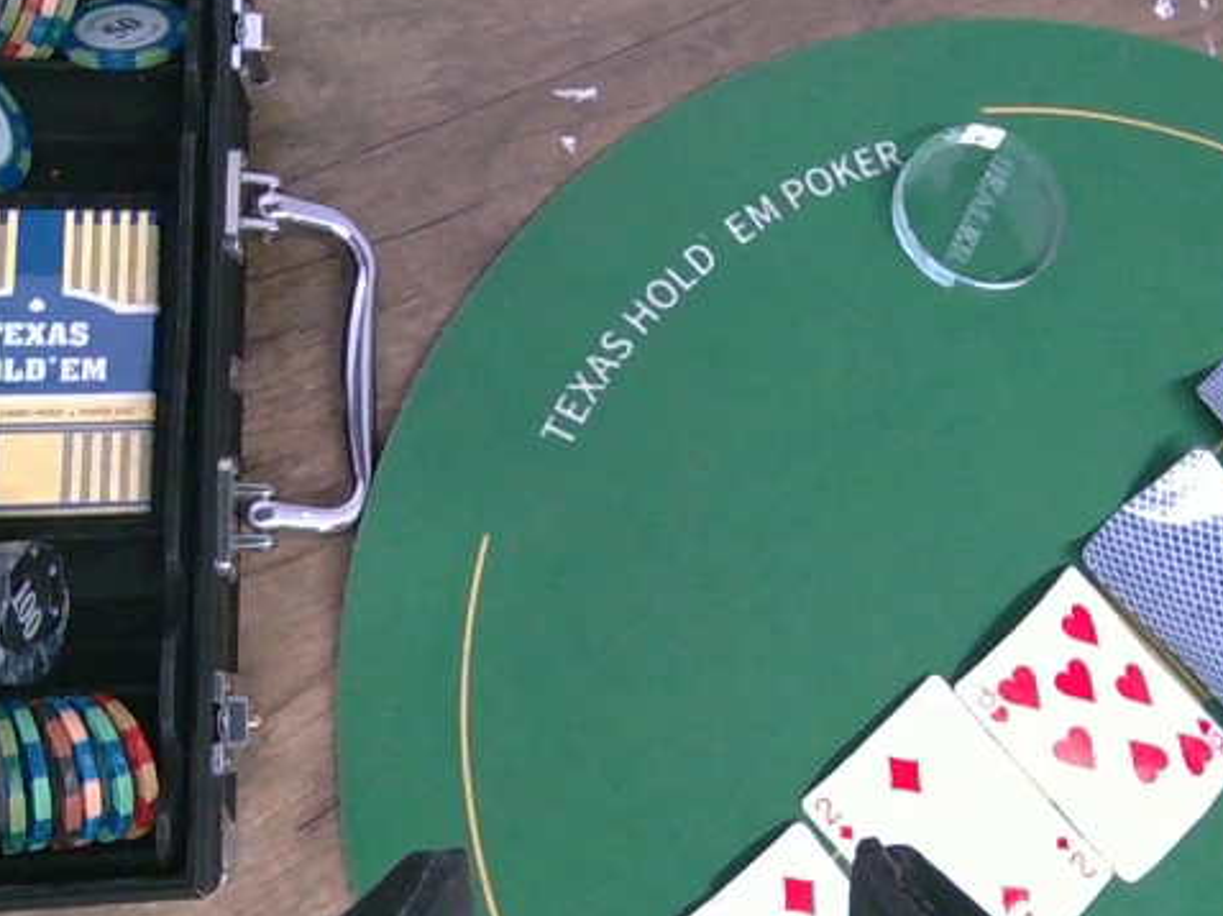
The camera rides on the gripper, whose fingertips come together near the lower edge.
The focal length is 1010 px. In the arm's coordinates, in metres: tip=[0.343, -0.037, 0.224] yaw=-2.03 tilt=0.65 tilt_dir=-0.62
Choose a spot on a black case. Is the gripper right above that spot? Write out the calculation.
Black case: pixel (154, 136)
Spot straight below the gripper: (584, 801)
Gap right in the picture ≈ -0.136 m
Gap up in the picture ≈ 0.206 m
Picture right, in the arm's axes = (cos(yaw), sin(yaw)) = (cos(-2.03), sin(-2.03)) = (-0.443, -0.896)
Picture up, in the arm's axes = (-sin(yaw), cos(yaw)) = (0.896, -0.443)
Move = gap right × picture right + gap up × picture up = -0.136 × (-0.443, -0.896) + 0.206 × (0.896, -0.443) = (0.245, 0.031) m
Goal = tip + move = (0.343, -0.037) + (0.245, 0.031) = (0.588, -0.006) m
Distance to move = √(0.245² + 0.031²) = 0.247 m
Lined up (within 0.02 m)? 0.247 ≥ 0.02, so no
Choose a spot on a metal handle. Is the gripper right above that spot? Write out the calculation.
Metal handle: pixel (280, 211)
Spot straight below the gripper: (584, 801)
Gap right in the picture ≈ -0.093 m
Gap up in the picture ≈ 0.174 m
Picture right, in the arm's axes = (cos(yaw), sin(yaw)) = (cos(-2.03), sin(-2.03)) = (-0.443, -0.896)
Picture up, in the arm's axes = (-sin(yaw), cos(yaw)) = (0.896, -0.443)
Move = gap right × picture right + gap up × picture up = -0.093 × (-0.443, -0.896) + 0.174 × (0.896, -0.443) = (0.197, 0.006) m
Goal = tip + move = (0.343, -0.037) + (0.197, 0.006) = (0.540, -0.031) m
Distance to move = √(0.197² + 0.006²) = 0.197 m
Lined up (within 0.02 m)? 0.197 ≥ 0.02, so no
